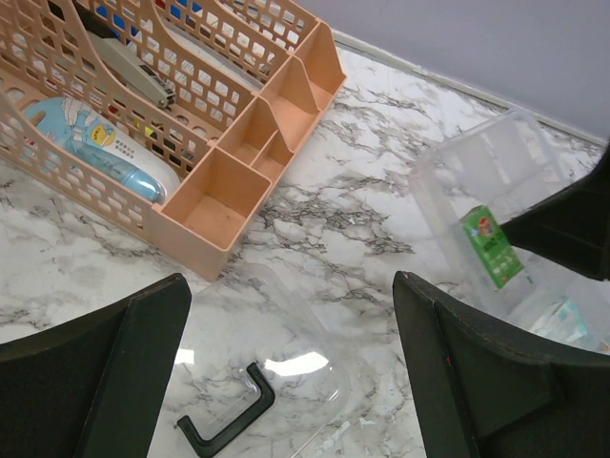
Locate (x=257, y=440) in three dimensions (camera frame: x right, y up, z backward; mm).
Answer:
(-46, -185, -334)

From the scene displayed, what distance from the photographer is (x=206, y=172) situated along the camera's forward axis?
1.170 feet

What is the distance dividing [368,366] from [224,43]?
40.9cm

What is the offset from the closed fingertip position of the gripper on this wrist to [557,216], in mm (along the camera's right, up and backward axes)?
(181, 31, -110)

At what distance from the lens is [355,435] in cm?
36.4

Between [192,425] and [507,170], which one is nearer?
[192,425]

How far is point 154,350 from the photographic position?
115 millimetres

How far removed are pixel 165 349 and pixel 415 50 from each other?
65.6 cm

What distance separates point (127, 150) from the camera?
0.37m

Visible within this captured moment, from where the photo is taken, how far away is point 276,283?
15.58 inches

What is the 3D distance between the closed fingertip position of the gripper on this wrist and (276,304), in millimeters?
247

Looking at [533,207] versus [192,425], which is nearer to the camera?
[533,207]

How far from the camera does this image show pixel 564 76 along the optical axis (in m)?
0.65

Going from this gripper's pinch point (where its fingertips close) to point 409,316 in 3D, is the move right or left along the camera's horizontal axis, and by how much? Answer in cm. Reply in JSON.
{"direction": "right", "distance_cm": 4.2}

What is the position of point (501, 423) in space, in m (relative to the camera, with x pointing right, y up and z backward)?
(0.036, -0.035, -0.069)

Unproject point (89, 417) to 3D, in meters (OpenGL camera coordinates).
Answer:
(-0.048, -0.040, -0.081)

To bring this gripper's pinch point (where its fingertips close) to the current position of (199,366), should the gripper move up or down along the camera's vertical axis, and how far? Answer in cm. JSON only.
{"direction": "down", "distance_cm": 10.3}

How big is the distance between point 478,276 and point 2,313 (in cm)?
38.5

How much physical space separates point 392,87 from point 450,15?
0.451ft

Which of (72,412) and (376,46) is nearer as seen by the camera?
(72,412)

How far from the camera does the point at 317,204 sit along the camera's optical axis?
456 millimetres

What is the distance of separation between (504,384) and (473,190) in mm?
275

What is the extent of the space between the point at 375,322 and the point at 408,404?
9.1 cm

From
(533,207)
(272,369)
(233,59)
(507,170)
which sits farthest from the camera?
(233,59)

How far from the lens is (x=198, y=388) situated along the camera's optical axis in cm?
33.4

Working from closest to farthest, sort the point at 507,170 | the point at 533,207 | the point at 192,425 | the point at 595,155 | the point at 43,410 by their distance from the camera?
the point at 43,410 → the point at 533,207 → the point at 192,425 → the point at 507,170 → the point at 595,155

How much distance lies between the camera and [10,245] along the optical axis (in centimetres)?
32.9
